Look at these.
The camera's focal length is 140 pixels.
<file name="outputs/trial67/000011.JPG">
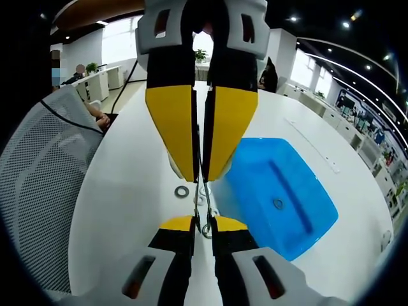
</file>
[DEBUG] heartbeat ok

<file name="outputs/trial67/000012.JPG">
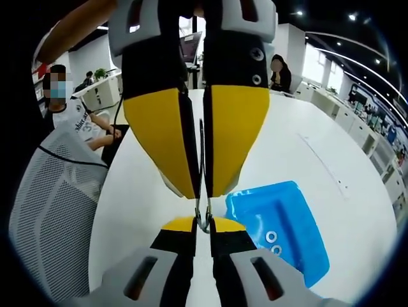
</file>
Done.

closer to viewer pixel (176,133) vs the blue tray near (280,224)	pixel (176,133)
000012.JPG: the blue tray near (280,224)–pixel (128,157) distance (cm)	34.4
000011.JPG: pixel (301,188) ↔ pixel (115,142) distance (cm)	35.1
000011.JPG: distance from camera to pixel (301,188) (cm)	16.9
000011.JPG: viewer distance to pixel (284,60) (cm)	286.2
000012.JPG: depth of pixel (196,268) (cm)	13.5
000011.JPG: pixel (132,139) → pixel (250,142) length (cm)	22.1
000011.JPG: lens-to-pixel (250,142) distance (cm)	19.3
